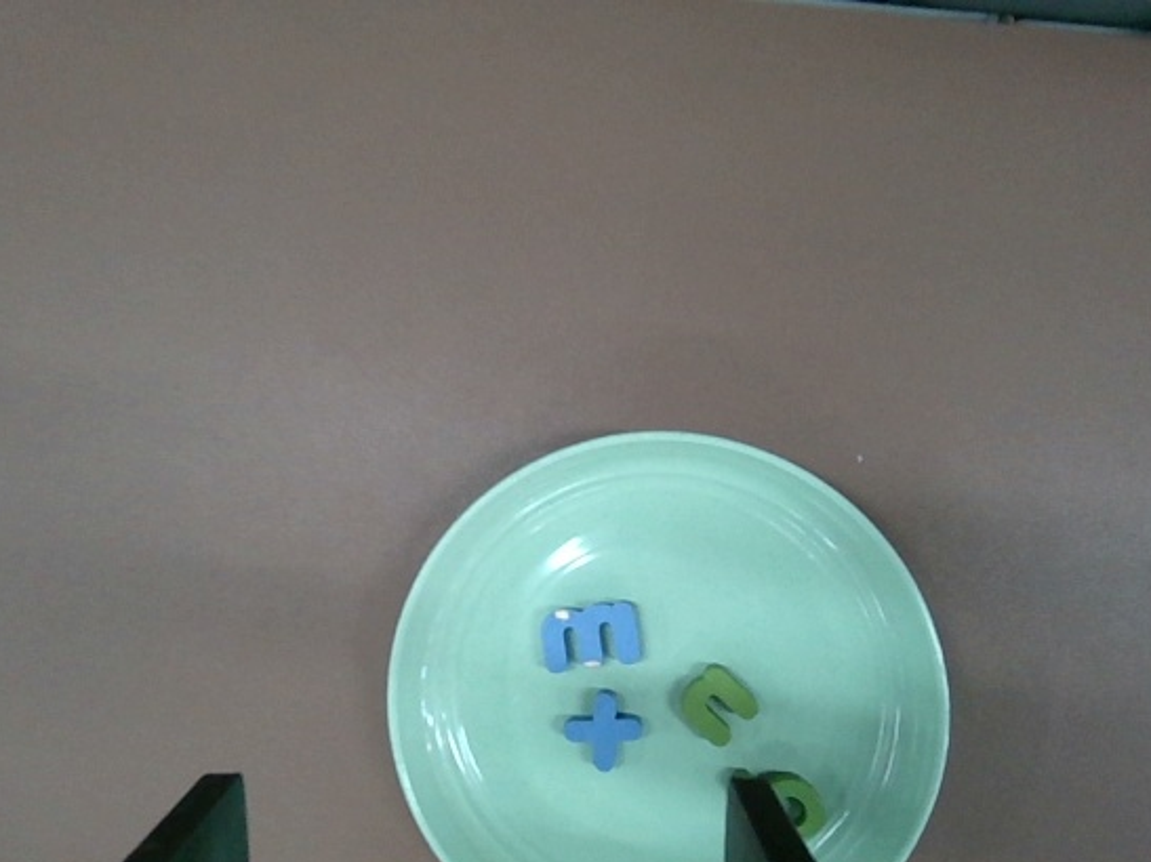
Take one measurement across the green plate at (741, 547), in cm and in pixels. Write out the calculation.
Physical size ≈ 19.9 cm
Opposite edges: (427, 841), (900, 558)
Size in the image = √((900 − 427)² + (841 − 558)²) = 551 px
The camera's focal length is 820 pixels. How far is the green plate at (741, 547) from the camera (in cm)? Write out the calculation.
Distance = focal length × physical size ÷ size in the image = 820 × 19.9 ÷ 551 = 29.6 cm
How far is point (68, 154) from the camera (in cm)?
34.6
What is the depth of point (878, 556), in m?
0.28
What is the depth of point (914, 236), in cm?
30.2
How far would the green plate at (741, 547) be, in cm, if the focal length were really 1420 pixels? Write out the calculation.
Distance = focal length × physical size ÷ size in the image = 1420 × 19.9 ÷ 551 = 51.3 cm
